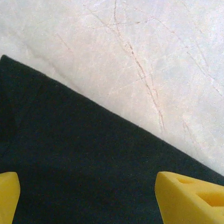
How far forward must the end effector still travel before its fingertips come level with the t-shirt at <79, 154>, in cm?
3.0 cm.
